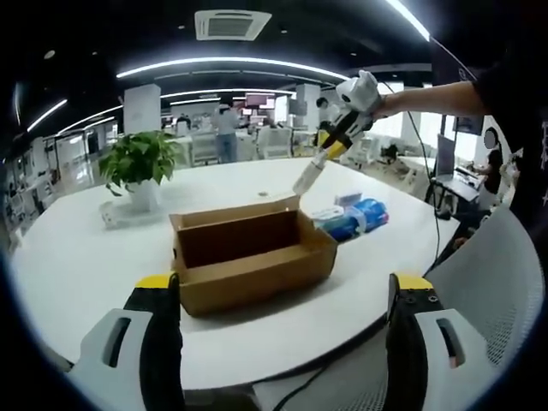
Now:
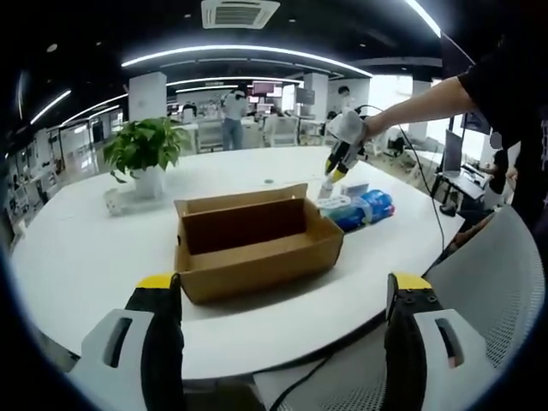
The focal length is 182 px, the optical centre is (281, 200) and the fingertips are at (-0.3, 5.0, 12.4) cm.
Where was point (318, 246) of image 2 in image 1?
[312, 256]
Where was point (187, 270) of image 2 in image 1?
[184, 282]
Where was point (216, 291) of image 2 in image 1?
[212, 303]
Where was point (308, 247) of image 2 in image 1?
[303, 257]
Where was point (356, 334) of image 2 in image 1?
[354, 341]
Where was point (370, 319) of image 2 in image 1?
[367, 327]
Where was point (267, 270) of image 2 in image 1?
[263, 281]
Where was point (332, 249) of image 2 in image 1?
[327, 259]
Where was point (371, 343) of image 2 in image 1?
[370, 350]
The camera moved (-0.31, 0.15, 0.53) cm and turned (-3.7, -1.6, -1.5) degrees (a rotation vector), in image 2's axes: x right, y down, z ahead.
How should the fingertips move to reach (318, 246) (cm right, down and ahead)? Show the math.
Same point in image 1: (312, 256)
Lens distortion: small
With the camera's turn undone = (312, 256) rotated by (3.7, 1.6, 1.5) degrees = (315, 244)
Disparity in x = 315 - 318 = -3 px, too small to triangulate
Estimated depth ≈ 29.8 cm
Right of the camera ≈ 6.2 cm
Down from the camera ≈ 7.7 cm
Offset = (right, down, depth) - fingertips = (6.2, 7.7, 29.8) - (-0.3, 5.0, 12.4) = (6.5, 2.7, 17.4) cm
Between the fingers? no
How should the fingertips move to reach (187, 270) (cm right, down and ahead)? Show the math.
Same point in image 1: (184, 282)
Lens distortion: too large to triangulate
Estimated depth ≈ 29.8 cm
Right of the camera ≈ -17.9 cm
Down from the camera ≈ 13.4 cm
Offset = (right, down, depth) - fingertips = (-17.9, 13.4, 29.8) - (-0.3, 5.0, 12.4) = (-17.6, 8.4, 17.4) cm
Between the fingers? no
